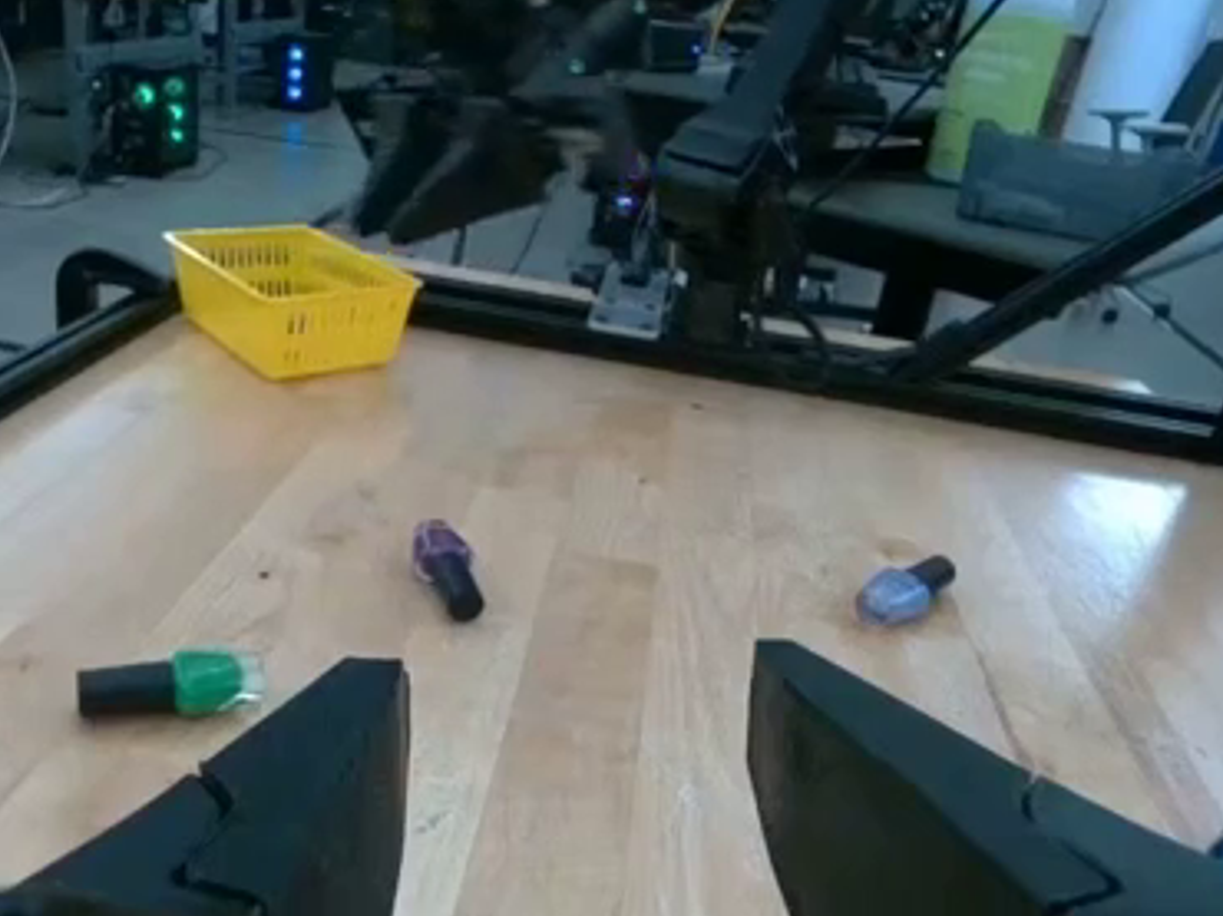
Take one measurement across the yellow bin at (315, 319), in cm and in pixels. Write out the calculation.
Physical size ≈ 15.1 cm
Edges: (187, 308), (415, 294)
Size in the image = √((415 - 187)² + (308 - 294)²) = 228 px
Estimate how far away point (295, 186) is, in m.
4.33
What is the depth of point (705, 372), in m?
0.74
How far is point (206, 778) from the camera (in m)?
0.07
